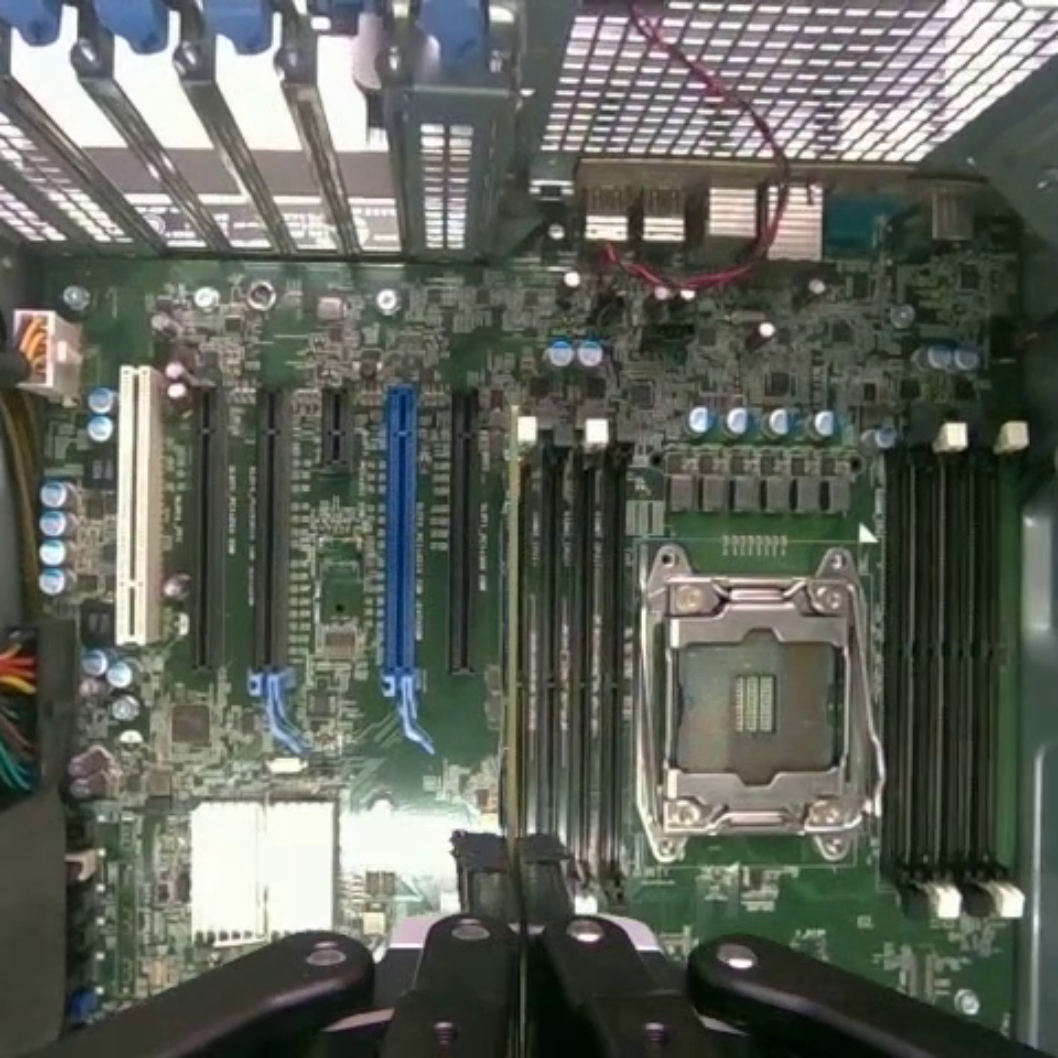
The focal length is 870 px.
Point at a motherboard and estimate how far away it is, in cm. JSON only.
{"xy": [618, 567], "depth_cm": 28.3}
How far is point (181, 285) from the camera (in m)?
0.281
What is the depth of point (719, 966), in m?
0.100
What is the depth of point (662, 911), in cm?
28.4
